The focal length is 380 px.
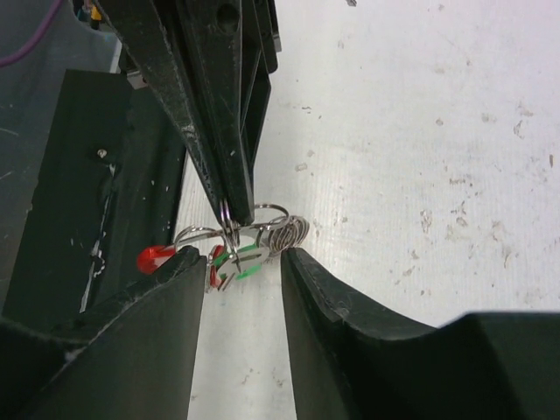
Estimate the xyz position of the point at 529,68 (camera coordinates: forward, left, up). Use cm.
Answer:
(40.6, -25.4, 14.4)

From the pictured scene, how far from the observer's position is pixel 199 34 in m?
0.130

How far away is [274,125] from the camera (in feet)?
1.214

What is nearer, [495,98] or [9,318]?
[9,318]

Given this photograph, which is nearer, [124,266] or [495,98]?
[124,266]

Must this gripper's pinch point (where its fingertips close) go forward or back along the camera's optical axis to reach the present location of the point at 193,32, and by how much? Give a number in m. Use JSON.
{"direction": "back", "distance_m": 0.019}

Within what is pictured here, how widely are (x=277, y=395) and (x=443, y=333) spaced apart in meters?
0.306

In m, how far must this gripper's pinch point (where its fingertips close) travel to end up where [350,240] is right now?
0.213

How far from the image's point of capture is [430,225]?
1.167 ft

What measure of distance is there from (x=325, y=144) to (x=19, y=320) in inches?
12.41

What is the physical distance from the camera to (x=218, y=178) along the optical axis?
0.152m

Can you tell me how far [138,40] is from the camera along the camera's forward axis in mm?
129

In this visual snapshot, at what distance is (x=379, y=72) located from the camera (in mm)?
393

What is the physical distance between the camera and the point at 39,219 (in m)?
0.330

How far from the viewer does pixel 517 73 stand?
15.87 inches

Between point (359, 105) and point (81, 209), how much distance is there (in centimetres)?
28.3

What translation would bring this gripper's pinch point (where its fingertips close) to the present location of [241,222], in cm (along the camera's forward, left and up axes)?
(1.1, 0.1, 1.3)

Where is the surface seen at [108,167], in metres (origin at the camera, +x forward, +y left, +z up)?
(0.346, 0.162, 0.040)

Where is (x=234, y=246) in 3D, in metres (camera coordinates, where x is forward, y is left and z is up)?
(0.172, 0.021, -0.016)

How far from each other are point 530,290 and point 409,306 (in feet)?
0.356

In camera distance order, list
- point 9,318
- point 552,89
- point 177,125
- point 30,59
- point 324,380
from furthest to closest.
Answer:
point 552,89, point 30,59, point 9,318, point 177,125, point 324,380

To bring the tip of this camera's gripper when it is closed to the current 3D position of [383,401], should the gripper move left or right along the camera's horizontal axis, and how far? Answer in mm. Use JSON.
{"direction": "right", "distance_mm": 29}

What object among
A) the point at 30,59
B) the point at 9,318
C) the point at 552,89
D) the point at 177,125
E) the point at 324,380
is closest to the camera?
the point at 324,380

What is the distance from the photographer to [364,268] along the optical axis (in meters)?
0.341

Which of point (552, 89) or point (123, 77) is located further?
point (552, 89)

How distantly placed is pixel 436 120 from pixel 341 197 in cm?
12.5

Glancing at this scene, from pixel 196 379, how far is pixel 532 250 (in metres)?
0.316
